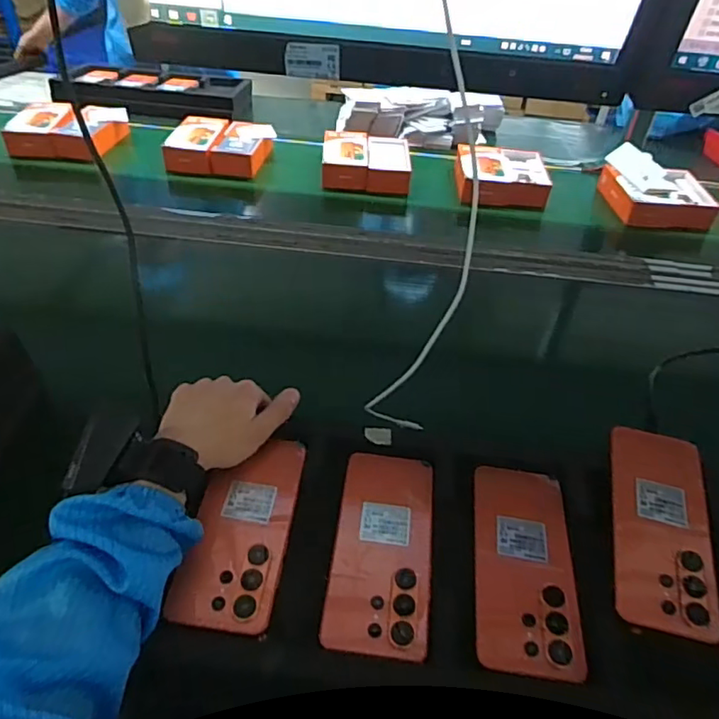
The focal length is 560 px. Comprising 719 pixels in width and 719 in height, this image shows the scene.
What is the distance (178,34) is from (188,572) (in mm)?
1681

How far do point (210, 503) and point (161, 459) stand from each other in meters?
0.067

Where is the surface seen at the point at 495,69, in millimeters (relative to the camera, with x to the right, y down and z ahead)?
(100, -213, 408)

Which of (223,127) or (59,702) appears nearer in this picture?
(59,702)

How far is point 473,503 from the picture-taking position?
474 mm

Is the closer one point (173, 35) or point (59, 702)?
point (59, 702)

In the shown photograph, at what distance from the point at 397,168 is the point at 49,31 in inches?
53.46

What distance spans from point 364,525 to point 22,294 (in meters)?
2.078

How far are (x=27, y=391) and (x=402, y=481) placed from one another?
493 millimetres

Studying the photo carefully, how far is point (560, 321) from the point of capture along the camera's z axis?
62.77 inches

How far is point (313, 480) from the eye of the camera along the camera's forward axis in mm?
481

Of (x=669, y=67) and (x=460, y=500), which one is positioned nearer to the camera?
(x=669, y=67)

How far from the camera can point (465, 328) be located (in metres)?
1.879

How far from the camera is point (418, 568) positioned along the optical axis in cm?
42.5

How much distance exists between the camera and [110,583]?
1.133 ft

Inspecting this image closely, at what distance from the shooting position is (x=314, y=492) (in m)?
0.473

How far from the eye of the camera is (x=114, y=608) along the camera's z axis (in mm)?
345

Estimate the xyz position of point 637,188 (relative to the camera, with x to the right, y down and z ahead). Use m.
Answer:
(0.578, -0.356, 1.157)

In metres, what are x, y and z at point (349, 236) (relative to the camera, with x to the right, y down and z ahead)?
(-0.019, -0.238, 1.076)

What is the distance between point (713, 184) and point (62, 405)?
2.321 metres

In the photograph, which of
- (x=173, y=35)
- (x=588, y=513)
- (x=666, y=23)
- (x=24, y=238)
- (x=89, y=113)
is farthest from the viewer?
(x=24, y=238)

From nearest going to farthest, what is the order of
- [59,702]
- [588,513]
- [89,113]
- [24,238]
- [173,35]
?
[59,702] < [588,513] < [89,113] < [173,35] < [24,238]

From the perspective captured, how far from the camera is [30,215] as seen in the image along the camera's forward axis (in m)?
1.078
